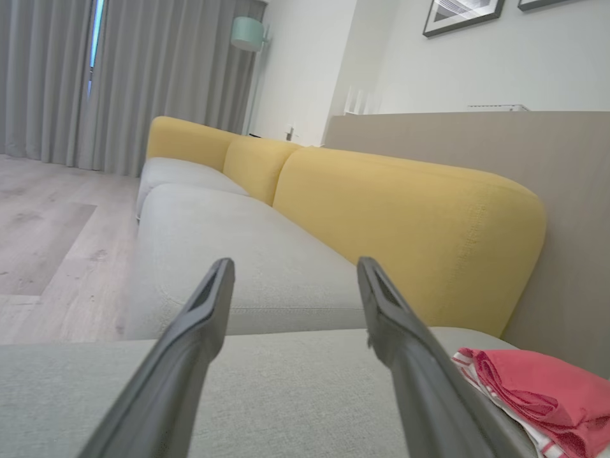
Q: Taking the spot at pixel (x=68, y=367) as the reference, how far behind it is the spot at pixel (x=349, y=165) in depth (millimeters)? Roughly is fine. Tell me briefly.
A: By about 881 mm.
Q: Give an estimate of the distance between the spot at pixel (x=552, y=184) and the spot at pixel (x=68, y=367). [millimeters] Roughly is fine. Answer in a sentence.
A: My estimate is 1063 mm.
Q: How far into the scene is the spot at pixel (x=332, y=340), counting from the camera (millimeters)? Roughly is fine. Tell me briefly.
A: Roughly 426 mm.
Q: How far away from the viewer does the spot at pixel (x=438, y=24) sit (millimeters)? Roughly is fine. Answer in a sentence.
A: I'd say 1546 mm.
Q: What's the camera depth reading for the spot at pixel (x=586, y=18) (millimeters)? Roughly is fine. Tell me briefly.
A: Roughly 1026 mm from the viewpoint.
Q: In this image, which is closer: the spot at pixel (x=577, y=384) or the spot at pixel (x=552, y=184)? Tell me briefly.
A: Looks like the spot at pixel (x=577, y=384).
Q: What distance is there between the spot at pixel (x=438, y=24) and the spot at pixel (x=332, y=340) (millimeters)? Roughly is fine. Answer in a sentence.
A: That's roughly 1717 mm.
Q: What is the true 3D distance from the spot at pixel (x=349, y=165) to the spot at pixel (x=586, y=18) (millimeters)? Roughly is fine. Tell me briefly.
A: Around 908 mm, point to point.
